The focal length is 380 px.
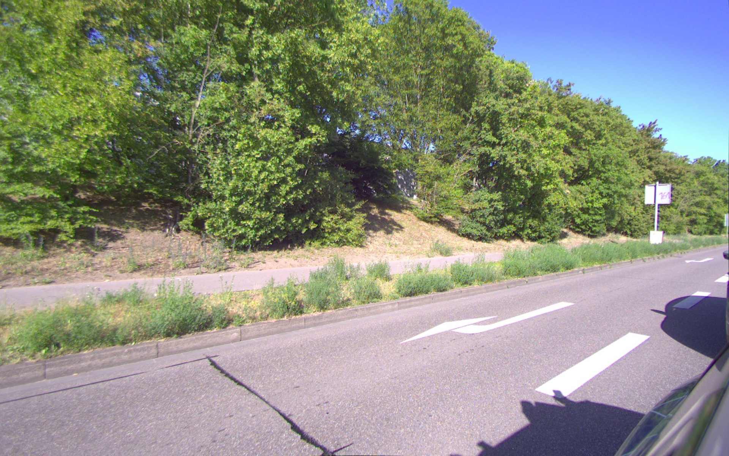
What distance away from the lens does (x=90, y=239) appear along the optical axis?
8.97 m

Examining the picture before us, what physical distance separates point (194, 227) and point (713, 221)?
80743 millimetres

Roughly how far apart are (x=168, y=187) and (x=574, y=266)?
12820 mm

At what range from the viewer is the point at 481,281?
904 centimetres

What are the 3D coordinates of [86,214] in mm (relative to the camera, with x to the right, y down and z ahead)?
(-7072, -217, 9754)

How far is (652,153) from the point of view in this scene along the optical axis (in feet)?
124

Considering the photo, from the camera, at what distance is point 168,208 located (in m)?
10.3

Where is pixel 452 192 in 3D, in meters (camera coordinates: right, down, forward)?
(5.23, -1.70, 21.17)

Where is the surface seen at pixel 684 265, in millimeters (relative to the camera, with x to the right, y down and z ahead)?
(13412, 1646, 15586)

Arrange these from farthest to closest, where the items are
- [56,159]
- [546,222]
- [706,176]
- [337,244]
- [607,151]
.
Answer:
[706,176] > [607,151] > [546,222] > [337,244] > [56,159]

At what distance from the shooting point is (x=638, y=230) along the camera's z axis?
113 feet

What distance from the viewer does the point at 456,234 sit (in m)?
18.0

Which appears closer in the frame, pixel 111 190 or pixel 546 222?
pixel 111 190

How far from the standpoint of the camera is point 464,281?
28.4 ft

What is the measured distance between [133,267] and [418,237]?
10856mm

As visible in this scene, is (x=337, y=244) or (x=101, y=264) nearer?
(x=101, y=264)

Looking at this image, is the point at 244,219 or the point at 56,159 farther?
the point at 244,219

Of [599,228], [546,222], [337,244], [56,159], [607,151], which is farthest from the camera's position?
[599,228]

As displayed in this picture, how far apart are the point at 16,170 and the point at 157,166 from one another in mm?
2866

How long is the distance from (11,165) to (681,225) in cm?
6185

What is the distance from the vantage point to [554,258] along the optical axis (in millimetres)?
11365

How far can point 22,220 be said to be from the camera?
7.87 metres

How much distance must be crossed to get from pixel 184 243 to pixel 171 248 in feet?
1.53
